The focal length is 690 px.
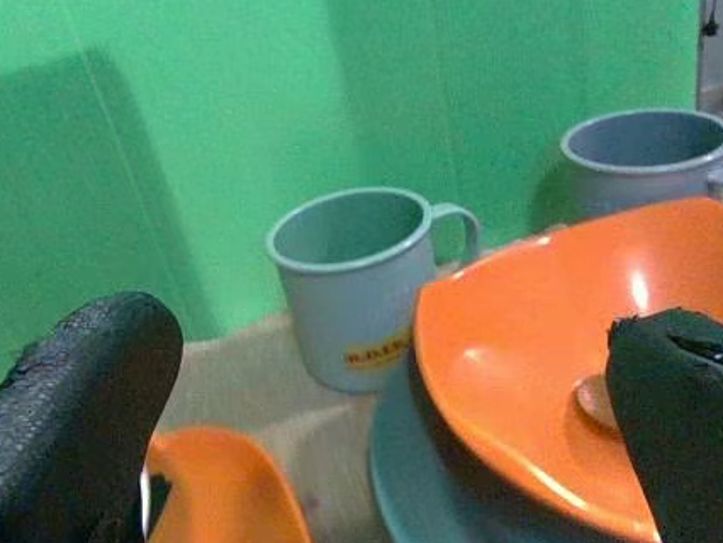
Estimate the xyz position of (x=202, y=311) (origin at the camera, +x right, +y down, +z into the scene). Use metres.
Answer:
(-0.097, 0.024, 0.417)

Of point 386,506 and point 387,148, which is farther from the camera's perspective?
point 387,148

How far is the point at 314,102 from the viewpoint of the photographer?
38.4 cm

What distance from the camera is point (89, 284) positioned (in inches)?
15.44

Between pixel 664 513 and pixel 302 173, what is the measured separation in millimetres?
333

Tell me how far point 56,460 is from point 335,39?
34.0 cm

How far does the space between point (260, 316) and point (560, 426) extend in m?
0.206

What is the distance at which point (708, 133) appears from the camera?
365mm

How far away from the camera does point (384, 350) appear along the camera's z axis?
13.18 inches

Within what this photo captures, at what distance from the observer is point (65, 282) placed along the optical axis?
0.388m

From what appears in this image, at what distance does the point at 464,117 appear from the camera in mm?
410

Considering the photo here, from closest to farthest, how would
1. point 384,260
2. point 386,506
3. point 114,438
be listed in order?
point 114,438
point 386,506
point 384,260

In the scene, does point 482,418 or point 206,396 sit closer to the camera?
point 482,418

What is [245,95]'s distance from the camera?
14.67 inches

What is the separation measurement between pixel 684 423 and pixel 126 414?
6.5 centimetres

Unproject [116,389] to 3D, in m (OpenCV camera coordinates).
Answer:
(-0.027, 0.013, 0.076)

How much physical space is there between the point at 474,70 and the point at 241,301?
19.2 cm

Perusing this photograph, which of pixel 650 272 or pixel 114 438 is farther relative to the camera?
pixel 650 272

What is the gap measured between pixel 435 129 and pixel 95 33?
191 millimetres

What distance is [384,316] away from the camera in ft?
1.061

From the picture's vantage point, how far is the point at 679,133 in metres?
0.381

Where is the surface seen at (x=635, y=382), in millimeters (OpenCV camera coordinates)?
(36, 15, 93)

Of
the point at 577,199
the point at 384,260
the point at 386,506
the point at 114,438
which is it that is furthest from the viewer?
the point at 577,199
